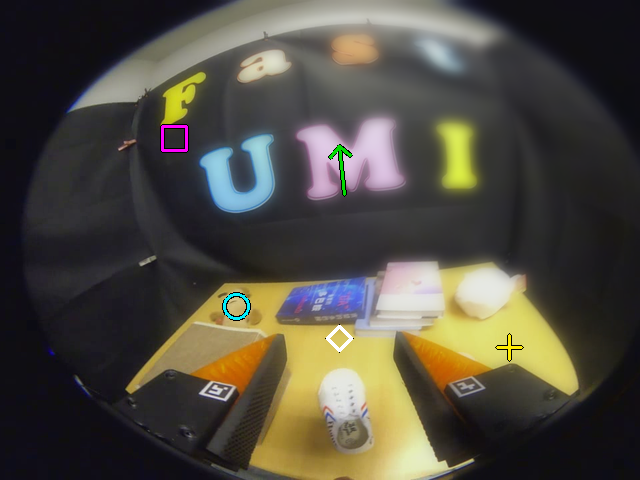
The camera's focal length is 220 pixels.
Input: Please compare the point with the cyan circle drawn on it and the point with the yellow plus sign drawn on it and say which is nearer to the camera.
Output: The point with the yellow plus sign drawn on it
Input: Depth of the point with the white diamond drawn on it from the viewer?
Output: About 19.8 in
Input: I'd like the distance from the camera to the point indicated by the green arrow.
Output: About 27.2 in
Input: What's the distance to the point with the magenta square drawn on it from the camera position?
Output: About 29.8 in
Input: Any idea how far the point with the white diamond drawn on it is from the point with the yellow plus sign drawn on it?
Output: About 17.0 in
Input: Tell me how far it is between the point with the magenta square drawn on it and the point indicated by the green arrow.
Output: About 31.3 in
